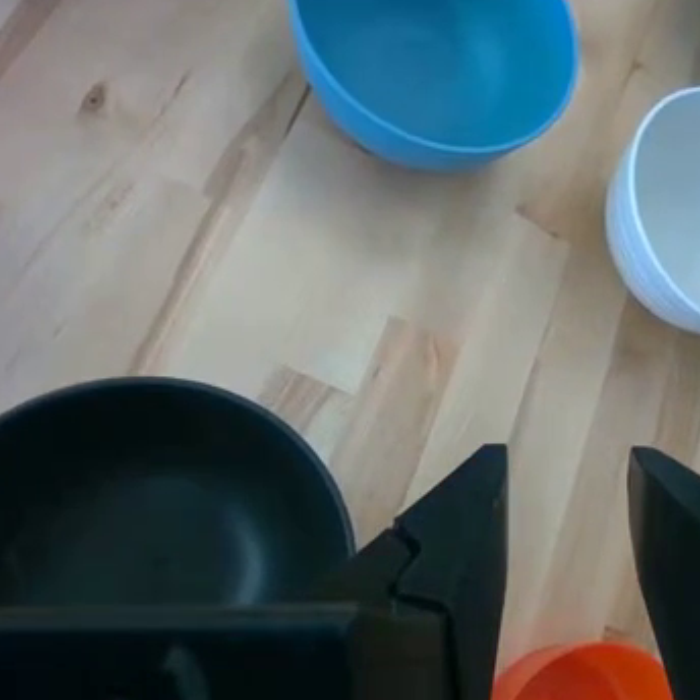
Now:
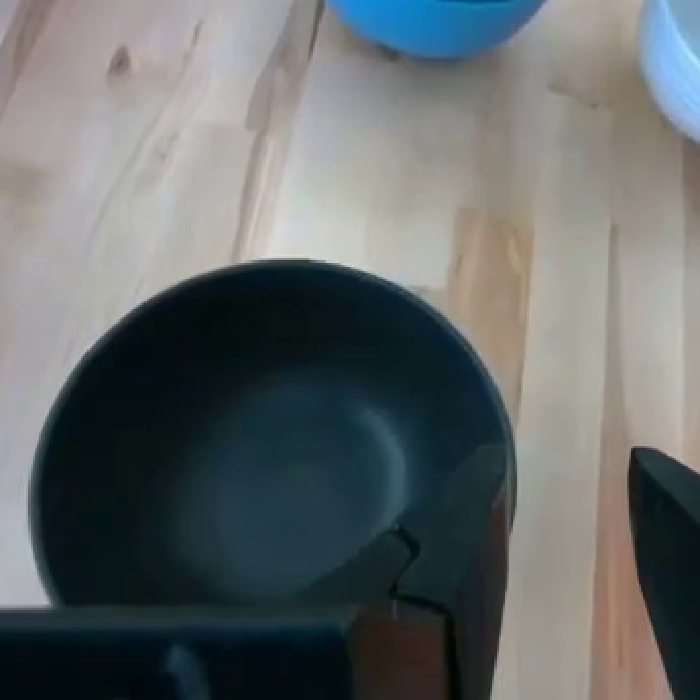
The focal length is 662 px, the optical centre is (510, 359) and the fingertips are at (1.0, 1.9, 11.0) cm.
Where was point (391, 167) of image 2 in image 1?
[339, 256]
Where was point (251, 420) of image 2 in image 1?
[122, 504]
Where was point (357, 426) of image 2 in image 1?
[223, 530]
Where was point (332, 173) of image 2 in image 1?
[278, 254]
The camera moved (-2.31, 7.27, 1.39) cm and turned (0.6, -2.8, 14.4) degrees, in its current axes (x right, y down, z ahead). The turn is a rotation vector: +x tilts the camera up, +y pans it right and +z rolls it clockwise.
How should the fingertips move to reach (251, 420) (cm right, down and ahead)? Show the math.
In image 1: (122, 504)
Lens distortion: small
With the camera's turn undone = (122, 504) rotated by (-0.6, 2.8, -14.4) degrees = (210, 593)
Parallax in y = 593 - 420 = 173 px
Pixels from centre = 593 - 359 = 234 px
Depth = (focal length * move down - pixels from centre * move ahead) / parallax = (662 * 7.27 - 234 * 1.39) / 173 = (4812.74 - 325.26) / 173 = 4487.48 / 173 = 25.9 cm
Right of the camera = (x - centre x) * depth / focal length = (251 - 510) * 25.9 / 662 = -10.1 cm
Down from the camera = (y - centre y) * depth / focal length = (420 - 359) * 25.9 / 662 = 2.4 cm
Offset = (right, down, depth) - fingertips = (-10.1, 2.4, 25.9) - (1.0, 1.9, 11.0) = (-11.1, 0.5, 14.9) cm
Would the fingertips close on that exact spot? no
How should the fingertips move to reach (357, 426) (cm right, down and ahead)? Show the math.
In image 1: (223, 530)
Lens distortion: small
With the camera's turn undone = (223, 530) rotated by (-0.6, 2.8, -14.4) degrees = (311, 595)
Parallax in y = 595 - 426 = 169 px
Pixels from centre = 595 - 359 = 236 px
Depth = (focal length * move down - pixels from centre * move ahead) / parallax = (662 * 7.27 - 236 * 1.39) / 169 = (4812.74 - 328.04) / 169 = 4484.7 / 169 = 26.5 cm
Right of the camera = (x - centre x) * depth / focal length = (357 - 510) * 26.5 / 662 = -6.1 cm
Down from the camera = (y - centre y) * depth / focal length = (426 - 359) * 26.5 / 662 = 2.7 cm
Offset = (right, down, depth) - fingertips = (-6.1, 2.7, 26.5) - (1.0, 1.9, 11.0) = (-7.1, 0.8, 15.5) cm
Would the fingertips close on that exact spot? no
